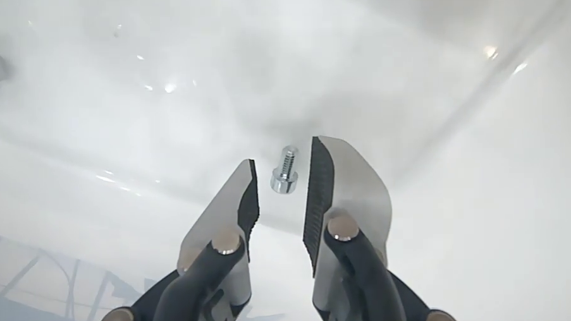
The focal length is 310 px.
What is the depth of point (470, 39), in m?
0.114
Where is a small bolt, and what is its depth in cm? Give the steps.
Location: (284, 171)
Opposite edges: (281, 193), (290, 146)
Size in the image = sqrt((290 - 281)**2 + (193 - 146)**2) = 48 px
Real size ~ 2.4 cm
Distance = focal length * real size / size in the image = 310 * 2.4 / 48 = 15.5 cm
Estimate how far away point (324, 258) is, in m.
0.087
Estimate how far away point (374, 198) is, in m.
0.097
